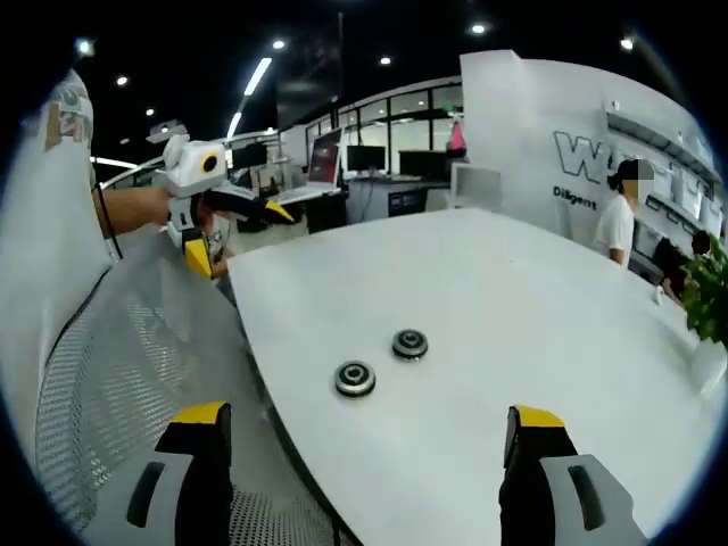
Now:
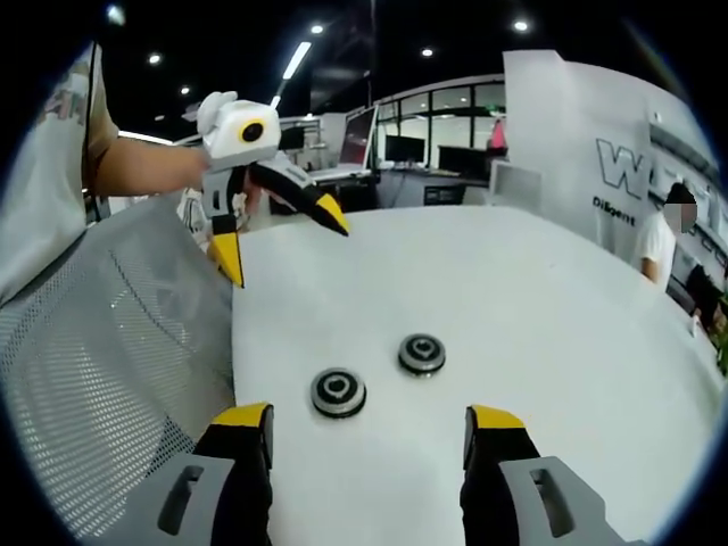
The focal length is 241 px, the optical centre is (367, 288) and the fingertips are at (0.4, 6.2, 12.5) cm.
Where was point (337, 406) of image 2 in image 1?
[356, 387]
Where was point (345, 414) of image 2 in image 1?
[362, 393]
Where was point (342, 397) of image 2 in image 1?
[359, 380]
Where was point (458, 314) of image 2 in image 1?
[434, 311]
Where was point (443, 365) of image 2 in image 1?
[427, 350]
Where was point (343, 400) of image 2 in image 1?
[360, 382]
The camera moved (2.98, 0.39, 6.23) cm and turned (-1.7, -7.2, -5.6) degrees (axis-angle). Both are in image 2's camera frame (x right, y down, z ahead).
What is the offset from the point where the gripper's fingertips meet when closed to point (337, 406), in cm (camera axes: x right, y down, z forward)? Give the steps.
Same point in image 1: (356, 387)
Lens distortion: small
Corrected for the turn = (356, 387) rotated by (1.7, 7.2, 5.6) degrees = (377, 379)
Shift in x = 377 − 337 = 40 px
Pixels from centre = 377 − 367 = 10 px
Depth = (focal length × move right − pixels from centre × move ahead) / shift = (241 × 2.98 − 10 × 6.23) / 40 = (718.18 − 62.3) / 40 = 655.88 / 40 = 16.4 cm
Right of the camera ≈ -2.2 cm
Down from the camera ≈ 8.8 cm
From the fingertips = (right, down, depth) − fingertips = (-2.2, 8.8, 16.4) − (0.4, 6.2, 12.5) = (-2.6, 2.6, 3.9) cm
Is that point where the fingertips would close? no
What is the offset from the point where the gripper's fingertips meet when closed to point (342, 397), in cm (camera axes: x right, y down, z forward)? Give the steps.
Same point in image 1: (359, 380)
Lens distortion: small
Corrected for the turn = (359, 380) rotated by (1.7, 7.2, 5.6) degrees = (381, 372)
Shift in x = 381 − 342 = 39 px
Pixels from centre = 381 − 367 = 14 px
Depth = (focal length × move right − pixels from centre × move ahead) / shift = (241 × 2.98 − 14 × 6.23) / 39 = (718.18 − 87.22) / 39 = 630.96 / 39 = 16.2 cm
Right of the camera ≈ -1.8 cm
Down from the camera ≈ 7.9 cm
From the fingertips = (right, down, depth) − fingertips = (-1.8, 7.9, 16.2) − (0.4, 6.2, 12.5) = (-2.2, 1.7, 3.7) cm
Is that point where the fingertips would close? no
